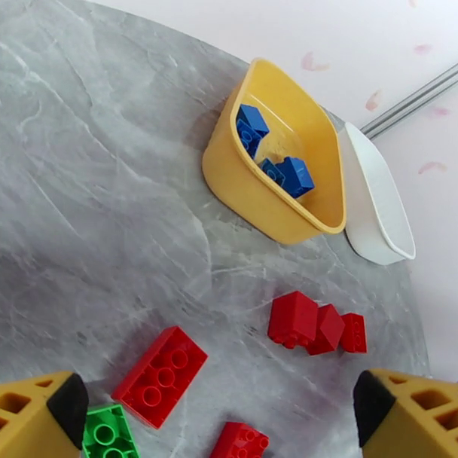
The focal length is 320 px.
Q: Give the horizontal offset in the image from the fingertips to the long red brick. A rough figure will do. Don't use digits.
A: four centimetres left
Q: What is the depth gap between the gripper fingertips and the long red brick, along the approach direction only? A rough figure will do. Don't use digits.
A: seven centimetres
